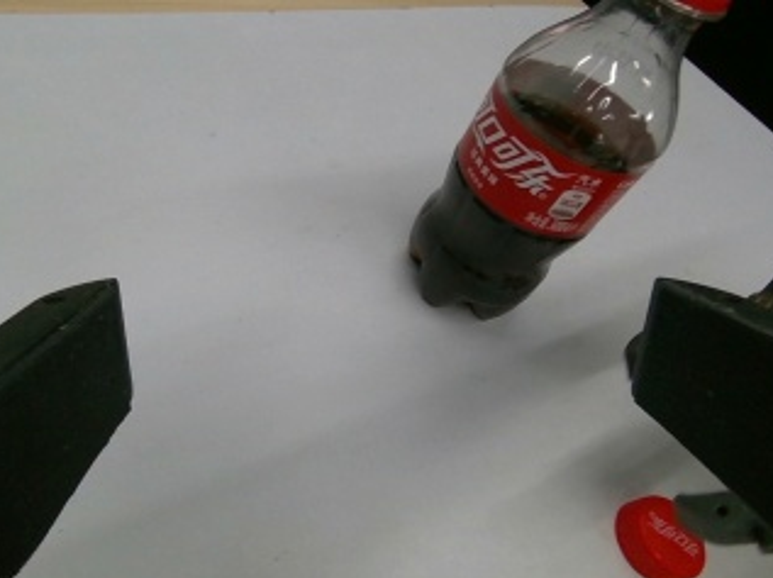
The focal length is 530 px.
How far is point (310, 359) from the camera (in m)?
0.21
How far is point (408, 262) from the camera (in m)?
0.26
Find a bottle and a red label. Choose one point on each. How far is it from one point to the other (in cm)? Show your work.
Bottle: pixel (571, 128), depth ~ 16.8 cm
Red label: pixel (545, 191), depth ~ 17.9 cm
Gap across the image ~ 1.9 cm
Depth gap = 17.9 - 16.8 = 1.1 cm
Straight-line distance = sqrt(gap across the image**2 + depth gap**2) = sqrt(1.9**2 + 1.1**2) = 2.2 cm
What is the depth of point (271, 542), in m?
0.17
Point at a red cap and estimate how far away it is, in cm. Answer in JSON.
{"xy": [664, 552], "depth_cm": 19.8}
